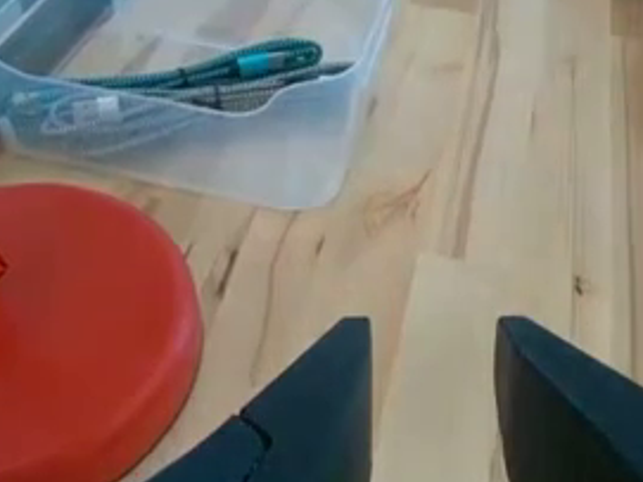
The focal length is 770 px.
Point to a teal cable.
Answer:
(186,79)

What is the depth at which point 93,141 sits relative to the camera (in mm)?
372

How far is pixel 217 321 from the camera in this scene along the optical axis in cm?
32.9

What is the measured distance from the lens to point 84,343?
293 mm

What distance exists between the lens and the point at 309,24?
48.4 centimetres

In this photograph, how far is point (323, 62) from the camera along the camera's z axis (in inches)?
17.75

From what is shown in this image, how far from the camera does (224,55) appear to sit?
43.5cm

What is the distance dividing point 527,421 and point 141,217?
271 millimetres

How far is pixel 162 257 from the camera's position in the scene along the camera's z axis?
322mm

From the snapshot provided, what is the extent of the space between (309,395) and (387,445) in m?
0.220

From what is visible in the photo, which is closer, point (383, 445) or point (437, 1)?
point (383, 445)

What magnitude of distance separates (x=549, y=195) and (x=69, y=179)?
0.782 feet

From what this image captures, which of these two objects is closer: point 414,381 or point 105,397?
point 105,397

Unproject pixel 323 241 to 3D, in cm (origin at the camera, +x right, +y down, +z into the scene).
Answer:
(0.2, 0.0, 36.0)

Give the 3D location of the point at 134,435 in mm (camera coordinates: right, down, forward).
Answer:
(-66, 69, 279)

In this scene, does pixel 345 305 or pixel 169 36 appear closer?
pixel 345 305

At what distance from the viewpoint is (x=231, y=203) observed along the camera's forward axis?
1.237ft

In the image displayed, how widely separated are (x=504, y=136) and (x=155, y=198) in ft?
0.611
